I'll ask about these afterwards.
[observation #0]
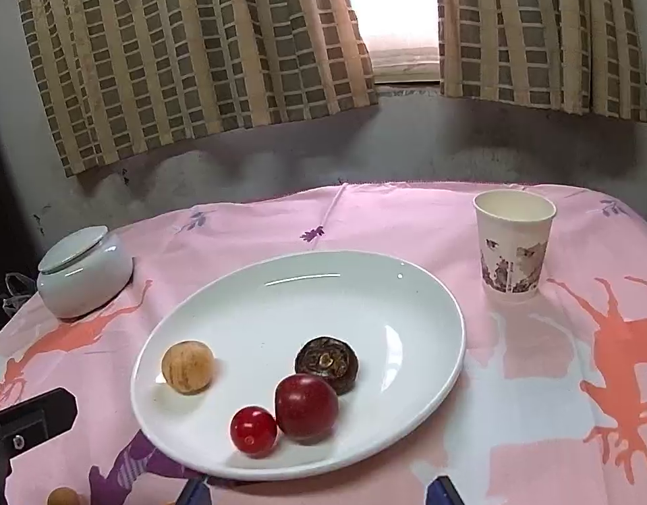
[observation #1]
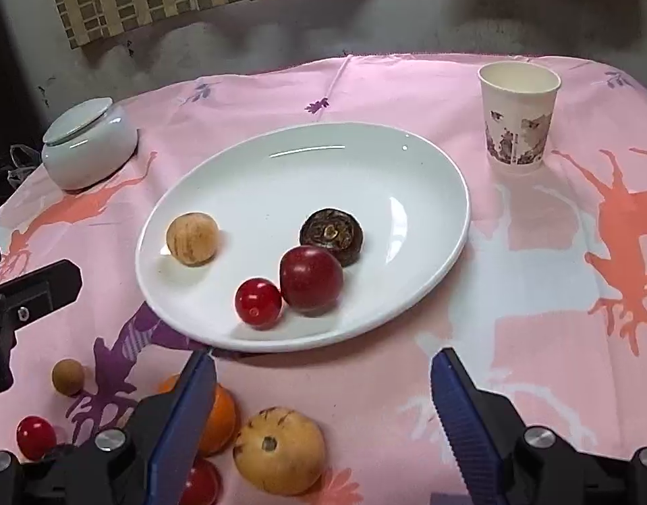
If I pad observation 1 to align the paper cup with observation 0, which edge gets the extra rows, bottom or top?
top
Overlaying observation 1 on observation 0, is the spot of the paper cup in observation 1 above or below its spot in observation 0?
above
